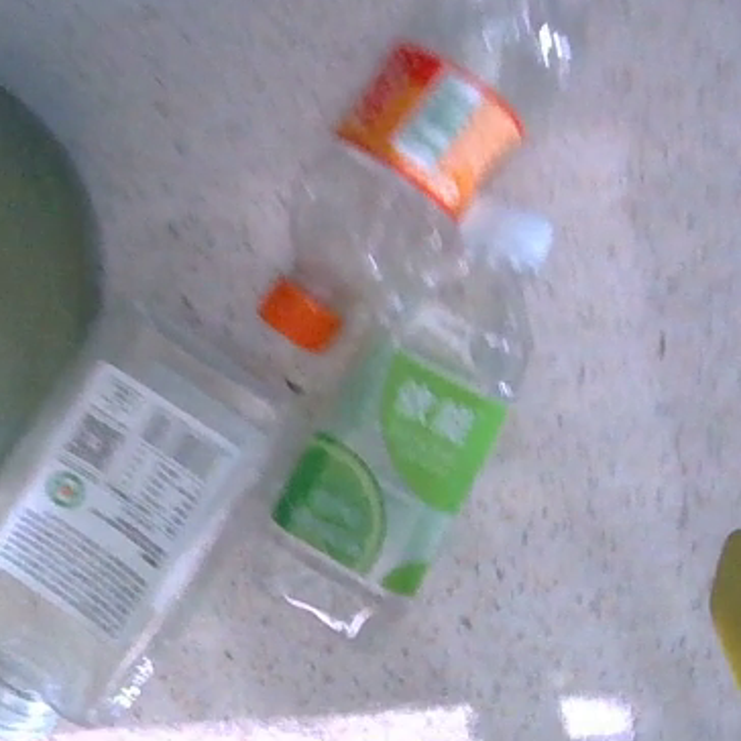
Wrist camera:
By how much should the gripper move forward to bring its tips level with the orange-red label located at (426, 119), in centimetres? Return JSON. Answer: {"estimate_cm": 19.8}
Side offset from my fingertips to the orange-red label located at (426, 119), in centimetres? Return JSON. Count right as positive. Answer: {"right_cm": 3.9}
